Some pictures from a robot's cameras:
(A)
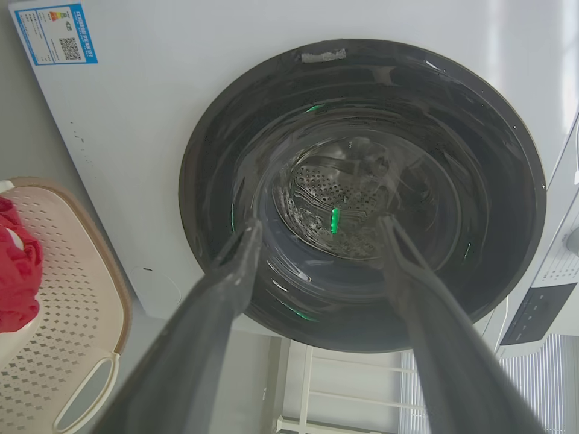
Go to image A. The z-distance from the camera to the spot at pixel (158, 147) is 17.9 in.
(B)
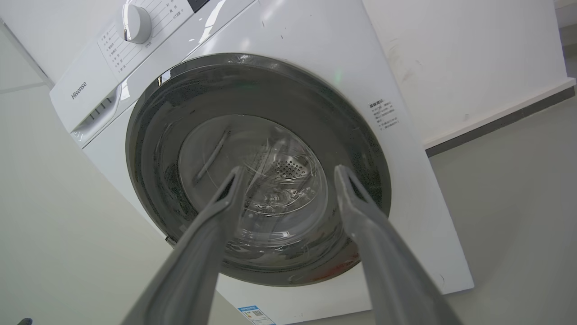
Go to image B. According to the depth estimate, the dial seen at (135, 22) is 14.9 in from the camera.
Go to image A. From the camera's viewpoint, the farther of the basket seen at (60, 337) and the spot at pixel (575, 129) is the basket seen at (60, 337).
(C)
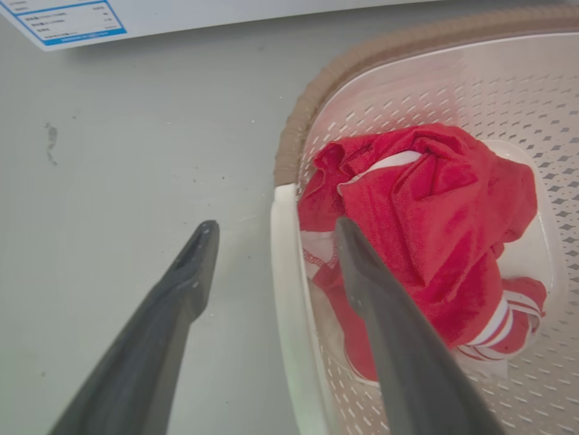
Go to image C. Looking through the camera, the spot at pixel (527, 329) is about 8.4 in away.
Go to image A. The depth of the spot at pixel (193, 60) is 14.7 in.
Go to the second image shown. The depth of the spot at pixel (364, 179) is 13.3 in.
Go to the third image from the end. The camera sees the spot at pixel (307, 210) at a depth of 19.4 in.
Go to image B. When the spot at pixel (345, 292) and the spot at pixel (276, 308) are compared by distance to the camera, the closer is the spot at pixel (345, 292).
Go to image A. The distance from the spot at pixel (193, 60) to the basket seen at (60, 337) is 18.1 in.
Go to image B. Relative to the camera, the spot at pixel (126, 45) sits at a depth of 16.4 in.
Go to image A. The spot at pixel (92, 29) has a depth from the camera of 15.4 in.
